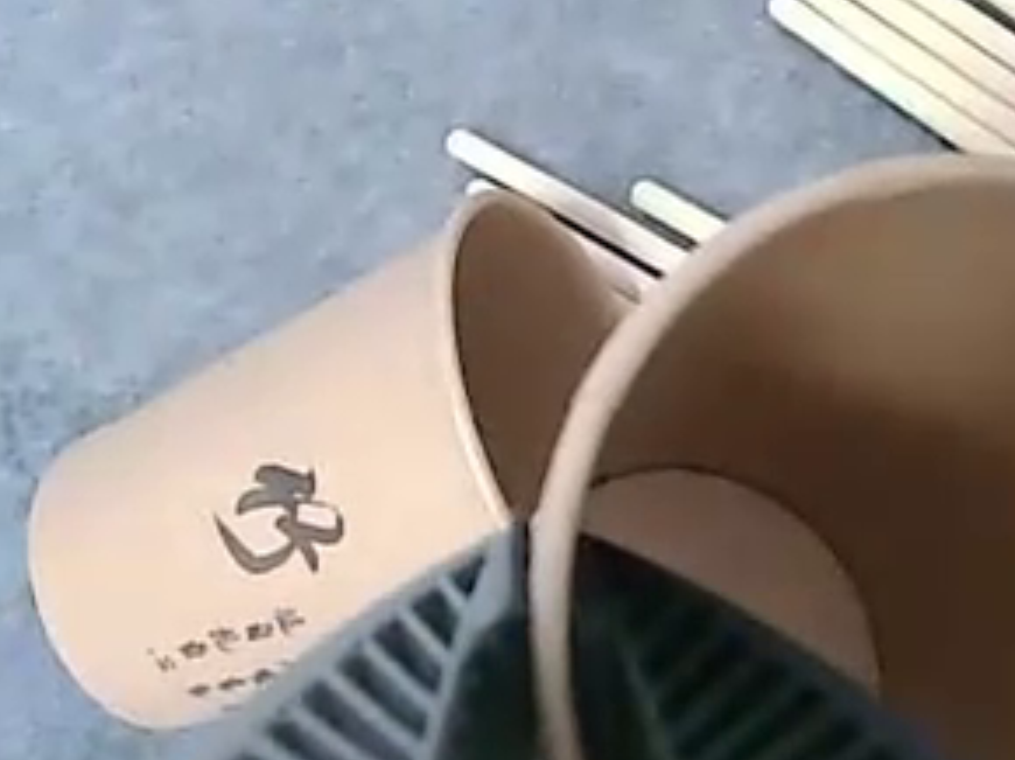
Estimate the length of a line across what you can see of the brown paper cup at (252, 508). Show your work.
Physical size ≈ 10.4 cm
Edge pixels: (54, 641), (598, 278)
Size in pixels = sqrt((598 - 54)^2 + (641 - 278)^2) = 654 px
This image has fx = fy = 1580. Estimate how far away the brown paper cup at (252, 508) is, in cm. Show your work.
Distance = focal length * physical size / size in pixels = 1580 * 10.4 / 654 = 25.1 cm
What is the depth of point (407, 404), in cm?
21.5
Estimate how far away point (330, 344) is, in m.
0.229
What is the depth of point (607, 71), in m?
0.309
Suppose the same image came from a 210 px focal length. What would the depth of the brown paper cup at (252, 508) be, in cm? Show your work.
Distance = focal length * physical size / size in pixels = 210 * 10.4 / 654 = 3.3 cm
